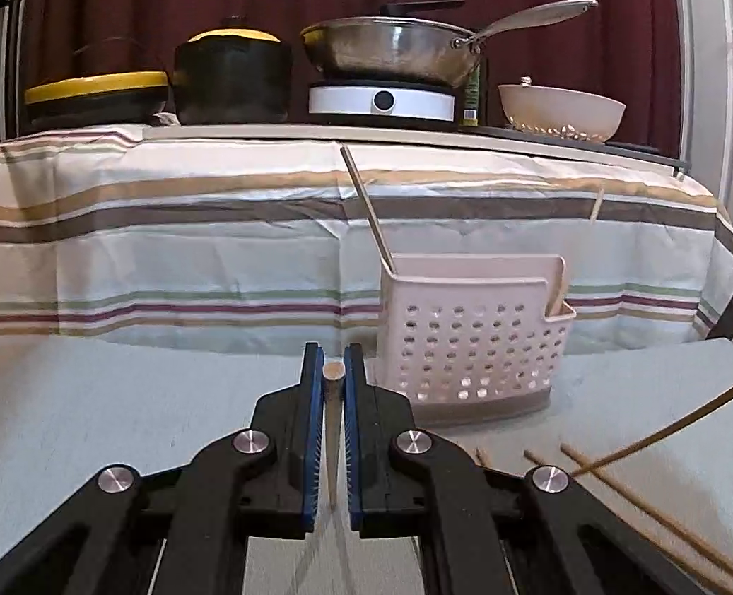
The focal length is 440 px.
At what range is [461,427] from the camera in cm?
38.6

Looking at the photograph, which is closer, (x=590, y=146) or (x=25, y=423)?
(x=25, y=423)

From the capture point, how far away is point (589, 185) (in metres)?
0.53

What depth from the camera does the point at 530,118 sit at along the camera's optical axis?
2.029 ft

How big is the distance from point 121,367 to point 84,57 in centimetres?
88.6

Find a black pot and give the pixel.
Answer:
(232,77)

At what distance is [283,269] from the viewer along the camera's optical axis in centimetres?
55.2

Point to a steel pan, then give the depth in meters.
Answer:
(391, 52), 0.562 meters

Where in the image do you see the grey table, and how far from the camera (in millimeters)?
(87, 430), 321 millimeters

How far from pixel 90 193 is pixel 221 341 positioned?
280 millimetres

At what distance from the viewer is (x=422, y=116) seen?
61.6cm

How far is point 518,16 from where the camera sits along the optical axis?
0.48 metres

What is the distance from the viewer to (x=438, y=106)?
63.0 centimetres

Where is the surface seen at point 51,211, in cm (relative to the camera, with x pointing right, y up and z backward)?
(-47.8, 11.9, -52.6)

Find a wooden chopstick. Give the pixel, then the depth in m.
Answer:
[332, 375], 0.114 m

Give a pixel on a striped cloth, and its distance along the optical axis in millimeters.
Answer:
[264,246], 539 millimeters

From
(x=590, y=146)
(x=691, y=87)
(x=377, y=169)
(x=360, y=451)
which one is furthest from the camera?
(x=691, y=87)

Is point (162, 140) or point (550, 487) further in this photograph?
point (162, 140)

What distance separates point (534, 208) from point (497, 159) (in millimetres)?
85

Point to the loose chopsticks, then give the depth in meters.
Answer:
(654, 514), 0.262 meters

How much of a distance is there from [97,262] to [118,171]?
13.1 centimetres

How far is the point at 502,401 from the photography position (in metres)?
0.40

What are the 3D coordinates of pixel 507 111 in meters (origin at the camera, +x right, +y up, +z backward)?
(0.244, 0.306, -0.659)
